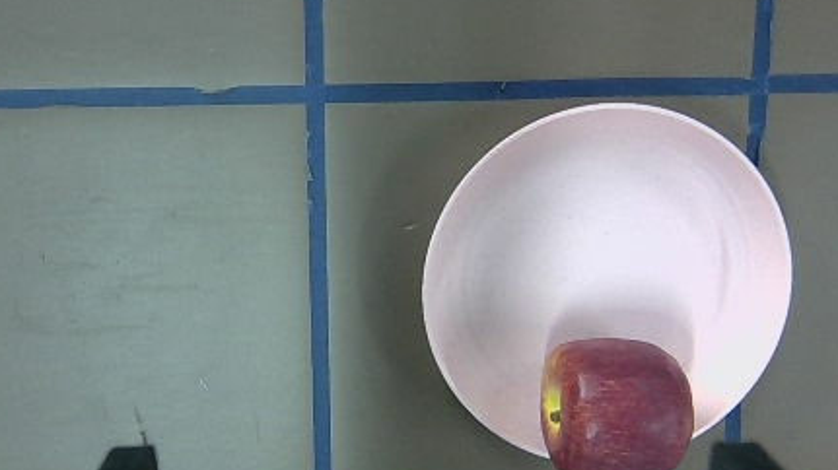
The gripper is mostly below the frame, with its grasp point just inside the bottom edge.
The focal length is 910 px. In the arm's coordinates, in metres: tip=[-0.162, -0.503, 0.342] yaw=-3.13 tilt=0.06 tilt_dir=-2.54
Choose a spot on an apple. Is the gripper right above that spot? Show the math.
Apple: at (615, 395)
Going straight down, the gripper lands at: (372, 210)
Offset right in the picture ≈ 0.114 m
Offset up in the picture ≈ -0.082 m
Picture right, in the arm's axes = (cos(yaw), sin(yaw)) = (cos(-3.13), sin(-3.13)) = (-1.000, -0.012)
Picture up, in the arm's axes = (-sin(yaw), cos(yaw)) = (0.012, -1.000)
Move = offset right × picture right + offset up × picture up = 0.114 × (-1.000, -0.012) + (-0.082) × (0.012, -1.000) = (-0.115, 0.081) m
New position = tip + move = (-0.162, -0.503) + (-0.115, 0.081) = (-0.277, -0.422) m
Length of the move = √((-0.115)² + 0.081²) = 0.141 m
Lined up (within 0.02 m)? 0.141 ≥ 0.02, so no
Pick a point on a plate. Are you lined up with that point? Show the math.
Plate: at (615, 220)
Going straight down, the gripper lands at: (372, 210)
Offset right in the picture ≈ 0.131 m
Offset up in the picture ≈ -0.007 m
Picture right, in the arm's axes = (cos(yaw), sin(yaw)) = (cos(-3.13), sin(-3.13)) = (-1.000, -0.012)
Picture up, in the arm's axes = (-sin(yaw), cos(yaw)) = (0.012, -1.000)
Move = offset right × picture right + offset up × picture up = 0.131 × (-1.000, -0.012) + (-0.007) × (0.012, -1.000) = (-0.131, 0.005) m
New position = tip + move = (-0.162, -0.503) + (-0.131, 0.005) = (-0.293, -0.498) m
Length of the move = √((-0.131)² + 0.005²) = 0.131 m
Lined up (within 0.02 m)? 0.131 ≥ 0.02, so no
